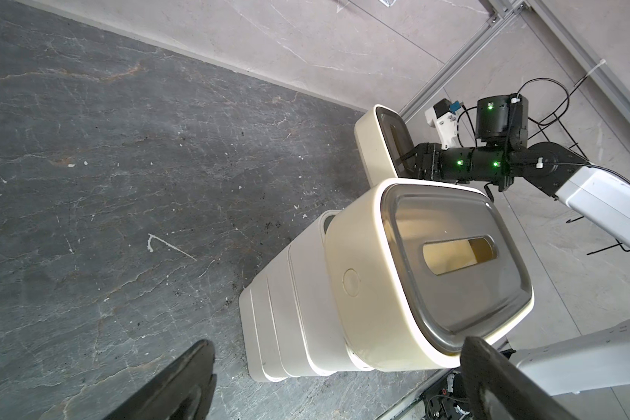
How big is the gap between the gripper tips and the dark brown lid located at x=462, y=298?
A. 96.0 centimeters
B. 22.8 centimeters
C. 11.1 centimeters
D. 46.7 centimeters
C.
